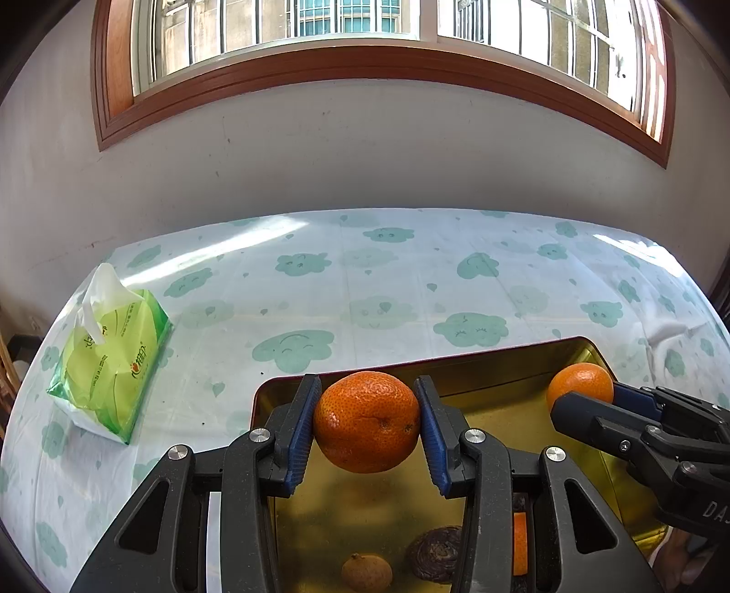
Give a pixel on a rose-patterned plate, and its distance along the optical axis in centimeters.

Not in this picture.

Estimate the camera's range to the point at column 424, row 424. [centimeters] Roughly is fine. Leave out the unit.

9

Find a gold tray. Give the pixel, then the depth in centimeters.

column 493, row 379, 18 cm

Point to the cloud-print tablecloth, then give the depth in centimeters.

column 411, row 283, 29 cm

Say the depth of the rough dark-orange mandarin at column 367, row 422. [centimeters] Roughly is fine. Leave out the unit.

9

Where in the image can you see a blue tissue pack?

Blue tissue pack not found.

